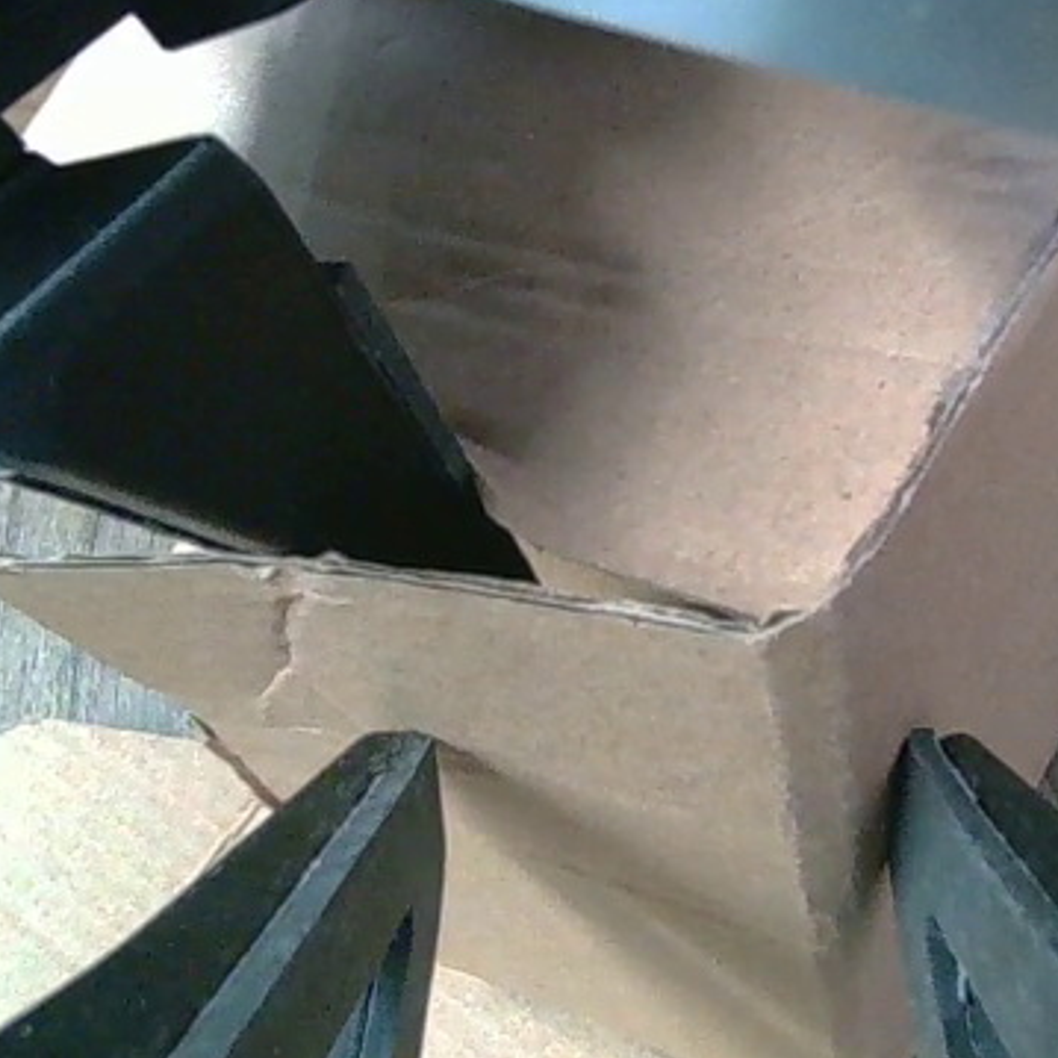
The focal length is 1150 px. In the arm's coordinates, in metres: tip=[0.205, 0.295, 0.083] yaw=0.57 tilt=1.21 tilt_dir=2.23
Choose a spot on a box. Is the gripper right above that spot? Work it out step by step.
Box: at (773, 349)
Spot straight below the gripper: (664, 801)
Offset right in the picture ≈ 0.015 m
Offset up in the picture ≈ 0.021 m
Picture right, in the arm's axes = (cos(yaw), sin(yaw)) = (cos(0.57), sin(0.57)) = (0.842, 0.540)
Picture up, in the arm's axes = (-sin(yaw), cos(yaw)) = (-0.540, 0.842)
Move = offset right × picture right + offset up × picture up = 0.015 × (0.842, 0.540) + 0.021 × (-0.540, 0.842) = (0.001, 0.026) m
New position = tip + move = (0.205, 0.295) + (0.001, 0.026) = (0.206, 0.321) m
Length of the move = √(0.001² + 0.026²) = 0.026 m
Lined up (within 0.02 m)? 0.026 ≥ 0.02, so no
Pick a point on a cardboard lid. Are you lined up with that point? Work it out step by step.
Cardboard lid: at (694, 296)
Spot straight below the gripper: (664, 801)
Offset right in the picture ≈ 0.009 m
Offset up in the picture ≈ 0.029 m
Picture right, in the arm's axes = (cos(yaw), sin(yaw)) = (cos(0.57), sin(0.57)) = (0.842, 0.540)
Picture up, in the arm's axes = (-sin(yaw), cos(yaw)) = (-0.540, 0.842)
Move = offset right × picture right + offset up × picture up = 0.009 × (0.842, 0.540) + 0.029 × (-0.540, 0.842) = (-0.008, 0.029) m
New position = tip + move = (0.205, 0.295) + (-0.008, 0.029) = (0.197, 0.324) m
Length of the move = √((-0.008)² + 0.029²) = 0.030 m
Lined up (within 0.02 m)? 0.030 ≥ 0.02, so no
